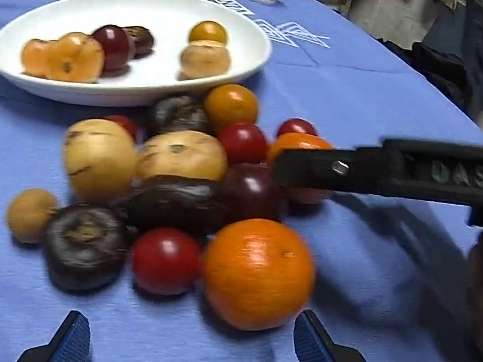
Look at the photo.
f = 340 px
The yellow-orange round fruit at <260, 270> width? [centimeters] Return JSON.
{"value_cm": 4.6}

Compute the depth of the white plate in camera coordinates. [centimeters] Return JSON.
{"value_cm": 34.3}

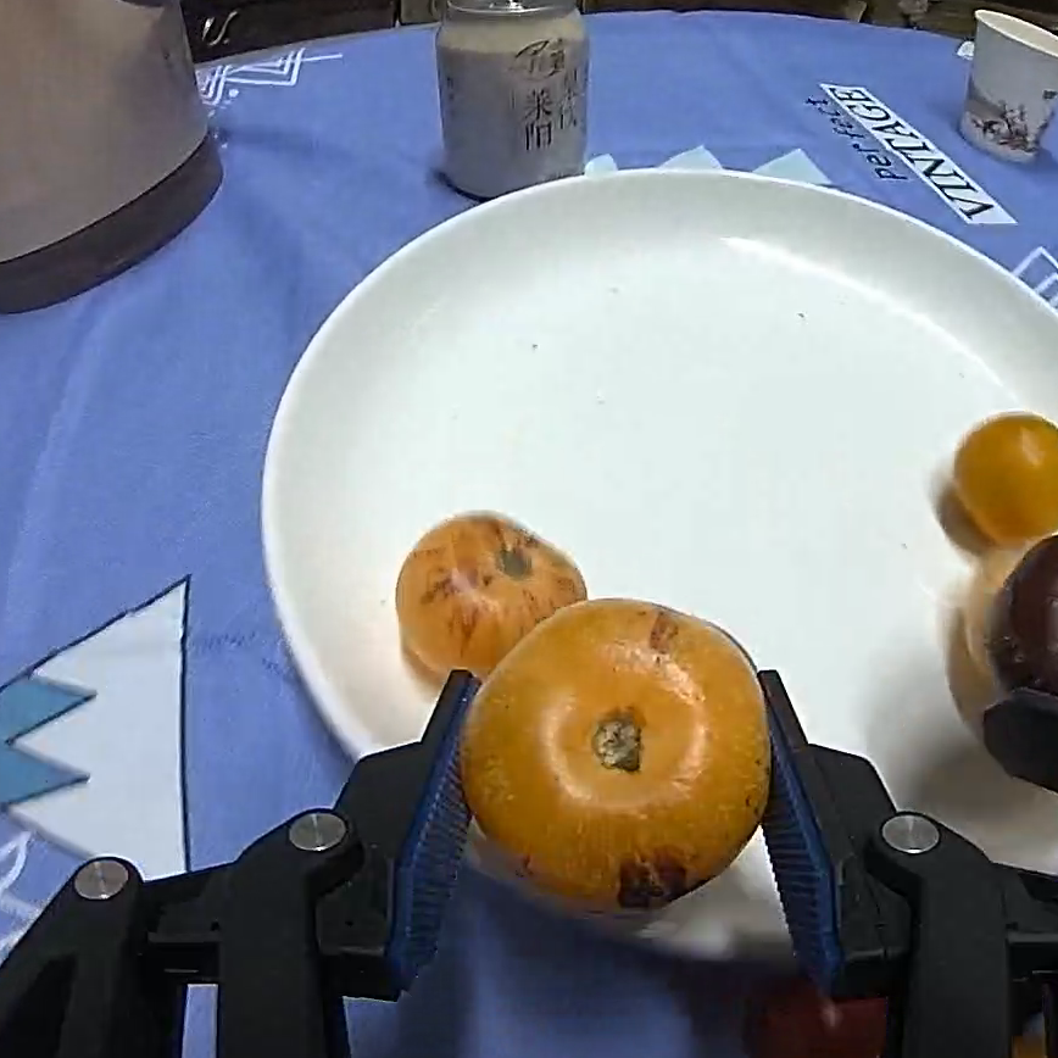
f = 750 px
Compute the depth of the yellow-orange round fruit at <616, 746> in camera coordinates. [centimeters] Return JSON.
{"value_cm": 9.1}

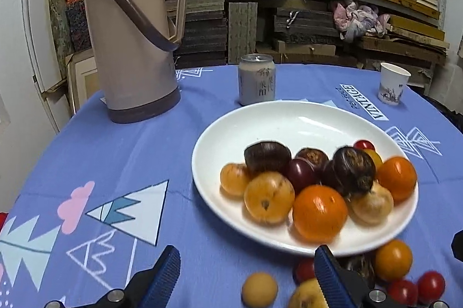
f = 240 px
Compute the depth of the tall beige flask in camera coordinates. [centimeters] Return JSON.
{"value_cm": 29.0}

